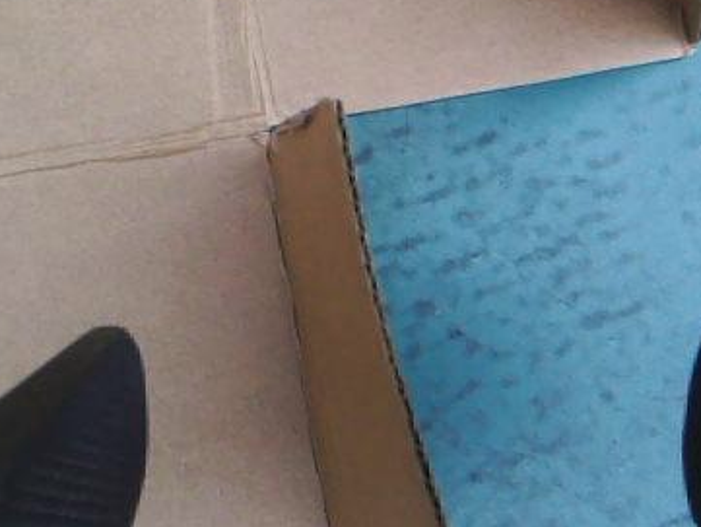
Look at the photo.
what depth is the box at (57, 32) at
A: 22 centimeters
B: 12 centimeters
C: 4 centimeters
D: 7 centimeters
A: 22 centimeters
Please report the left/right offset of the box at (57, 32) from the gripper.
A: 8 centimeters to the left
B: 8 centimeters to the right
A: 8 centimeters to the left
